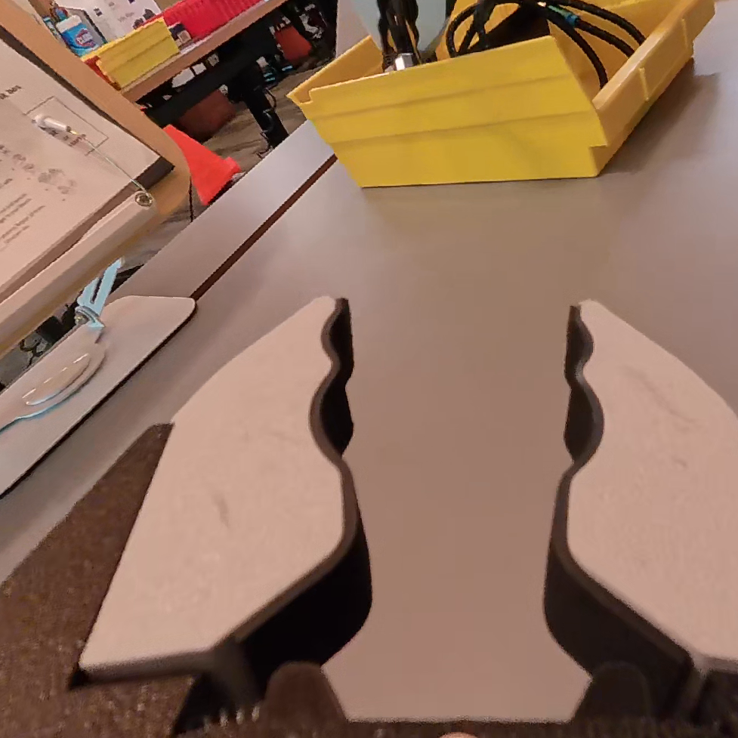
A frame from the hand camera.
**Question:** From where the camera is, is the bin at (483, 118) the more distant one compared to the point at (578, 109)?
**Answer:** yes

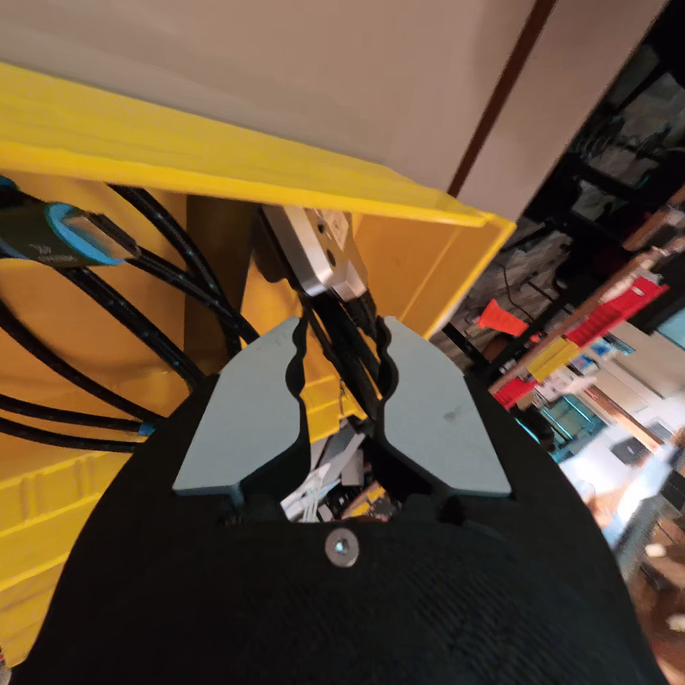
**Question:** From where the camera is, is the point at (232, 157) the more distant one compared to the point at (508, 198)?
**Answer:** no

